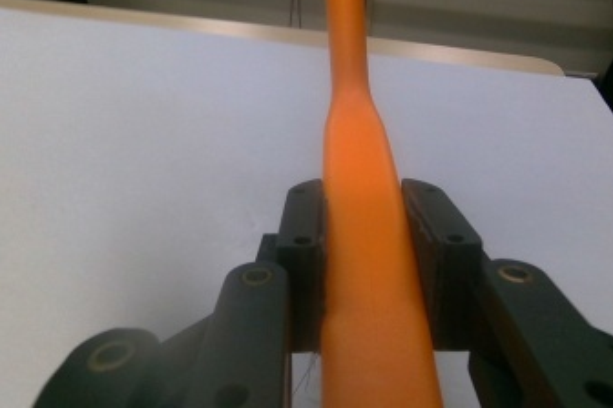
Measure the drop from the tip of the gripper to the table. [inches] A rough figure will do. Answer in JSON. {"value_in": 3}
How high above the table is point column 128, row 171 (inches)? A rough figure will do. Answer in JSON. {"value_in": 0}
